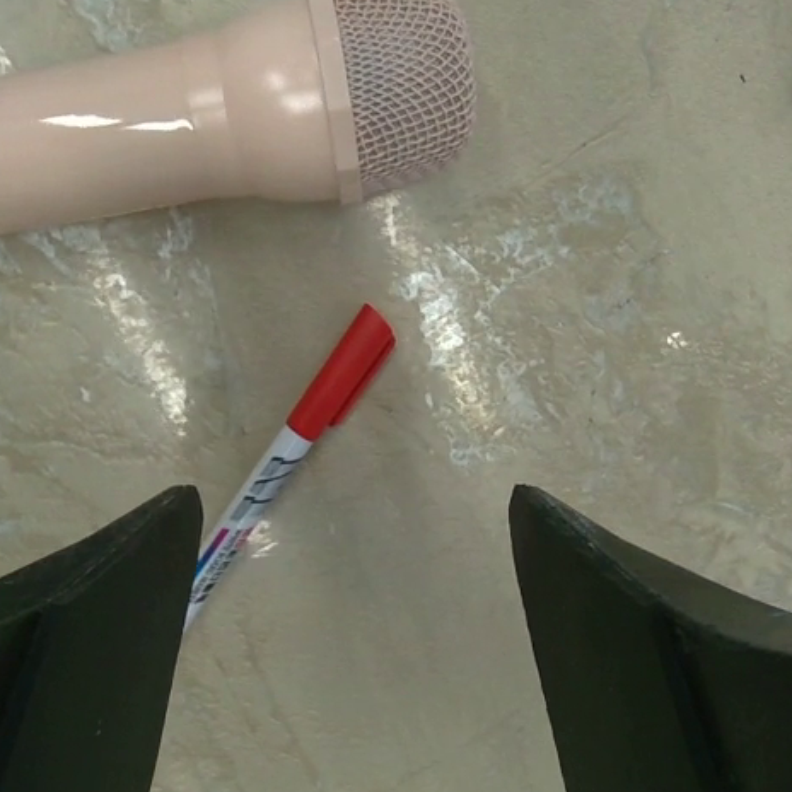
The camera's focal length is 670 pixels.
In pixel coordinates with the origin at the top-left and y increasing downward, which has the smaller y value: the red cap at (367,343) or the pink microphone? Answer in JSON. -> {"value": "the pink microphone"}
Starting a slow downward pan at the top of the picture, which would a viewer see before the other: the pink microphone or the red cap at (367,343)? Answer in JSON. -> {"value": "the pink microphone"}
